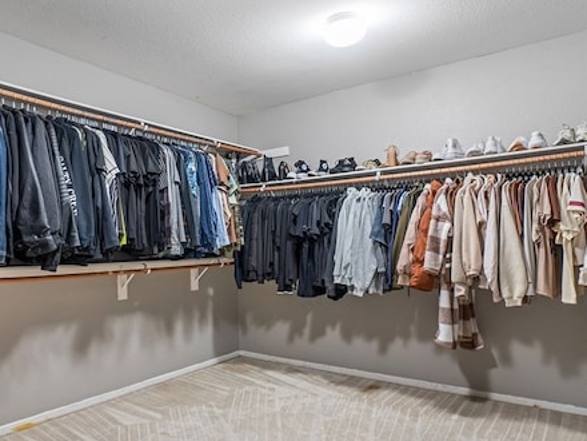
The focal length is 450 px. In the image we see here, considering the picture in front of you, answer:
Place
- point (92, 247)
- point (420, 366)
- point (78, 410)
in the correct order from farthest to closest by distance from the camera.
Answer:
point (420, 366), point (78, 410), point (92, 247)

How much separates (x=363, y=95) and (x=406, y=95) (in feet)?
1.22

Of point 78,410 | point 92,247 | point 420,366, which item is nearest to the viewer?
point 92,247

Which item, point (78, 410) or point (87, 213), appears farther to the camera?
point (78, 410)

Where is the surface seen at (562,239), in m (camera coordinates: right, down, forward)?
(1.50, 0.11, 2.73)

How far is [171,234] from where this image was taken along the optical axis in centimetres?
290

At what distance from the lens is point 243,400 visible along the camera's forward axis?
317cm

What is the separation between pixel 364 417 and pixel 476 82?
2.54 metres

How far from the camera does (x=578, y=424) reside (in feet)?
9.48

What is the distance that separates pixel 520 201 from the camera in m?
2.91

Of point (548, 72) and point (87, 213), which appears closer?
point (87, 213)

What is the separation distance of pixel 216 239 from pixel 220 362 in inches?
60.5

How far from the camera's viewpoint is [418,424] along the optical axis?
2.82 meters

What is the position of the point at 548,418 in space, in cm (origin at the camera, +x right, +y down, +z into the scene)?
(158, 124, 296)

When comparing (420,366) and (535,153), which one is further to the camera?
(420,366)

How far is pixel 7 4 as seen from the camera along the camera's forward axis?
2.45 metres

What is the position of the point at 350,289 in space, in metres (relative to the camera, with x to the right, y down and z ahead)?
(0.41, 0.51, 3.40)

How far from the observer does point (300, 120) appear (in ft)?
14.3

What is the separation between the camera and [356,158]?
4047mm

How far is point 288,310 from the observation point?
14.1 ft

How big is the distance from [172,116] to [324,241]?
1780 millimetres

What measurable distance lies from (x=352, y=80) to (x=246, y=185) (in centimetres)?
128

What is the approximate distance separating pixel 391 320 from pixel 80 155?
267cm
